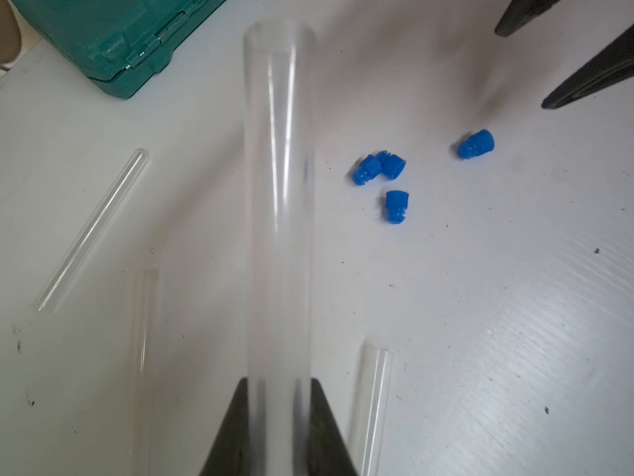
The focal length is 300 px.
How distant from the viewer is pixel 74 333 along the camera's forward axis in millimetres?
213

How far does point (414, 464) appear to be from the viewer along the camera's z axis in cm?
18.7

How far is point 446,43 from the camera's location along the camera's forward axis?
0.907 feet

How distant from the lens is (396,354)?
0.204 m

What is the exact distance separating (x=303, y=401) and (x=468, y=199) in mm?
203

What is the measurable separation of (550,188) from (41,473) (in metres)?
0.407

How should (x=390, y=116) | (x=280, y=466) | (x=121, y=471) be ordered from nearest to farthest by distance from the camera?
1. (x=280, y=466)
2. (x=121, y=471)
3. (x=390, y=116)

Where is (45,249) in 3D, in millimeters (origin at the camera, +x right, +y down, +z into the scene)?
(-243, 10, 234)

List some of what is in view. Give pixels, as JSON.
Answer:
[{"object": "clear test tube", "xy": [278, 192]}]

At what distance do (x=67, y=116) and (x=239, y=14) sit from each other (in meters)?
0.210

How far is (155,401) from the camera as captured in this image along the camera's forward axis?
199mm

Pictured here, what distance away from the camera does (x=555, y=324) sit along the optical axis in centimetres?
20.8

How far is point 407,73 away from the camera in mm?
269

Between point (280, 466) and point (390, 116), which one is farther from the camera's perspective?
point (390, 116)

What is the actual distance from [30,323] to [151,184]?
0.474 ft

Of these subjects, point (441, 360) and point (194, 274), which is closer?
point (441, 360)

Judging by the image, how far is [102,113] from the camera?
0.273 m

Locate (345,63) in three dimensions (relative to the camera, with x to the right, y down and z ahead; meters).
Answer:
(0.025, -0.153, 0.276)
